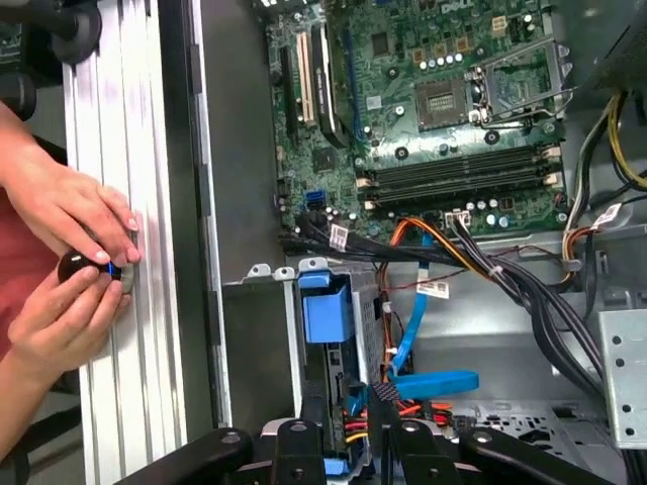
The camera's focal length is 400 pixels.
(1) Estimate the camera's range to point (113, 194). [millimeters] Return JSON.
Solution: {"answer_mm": 454}
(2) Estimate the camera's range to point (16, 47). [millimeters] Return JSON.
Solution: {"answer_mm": 1561}
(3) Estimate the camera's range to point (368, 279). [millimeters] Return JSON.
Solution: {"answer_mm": 279}
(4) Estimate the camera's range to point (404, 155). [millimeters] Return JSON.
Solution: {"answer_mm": 354}
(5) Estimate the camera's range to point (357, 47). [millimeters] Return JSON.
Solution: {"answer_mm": 373}
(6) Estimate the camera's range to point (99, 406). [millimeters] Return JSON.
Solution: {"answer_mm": 476}
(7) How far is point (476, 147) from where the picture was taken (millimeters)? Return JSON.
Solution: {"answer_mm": 337}
